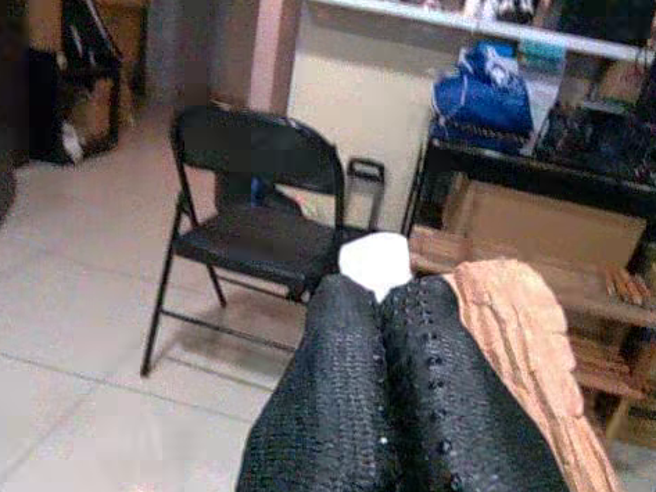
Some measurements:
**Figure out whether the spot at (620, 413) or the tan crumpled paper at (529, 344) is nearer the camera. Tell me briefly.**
Going with the tan crumpled paper at (529, 344).

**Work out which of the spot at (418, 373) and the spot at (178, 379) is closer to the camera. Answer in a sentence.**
The spot at (418, 373) is the nearer one.

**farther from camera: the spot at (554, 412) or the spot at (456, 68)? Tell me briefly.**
The spot at (456, 68), I'd say.

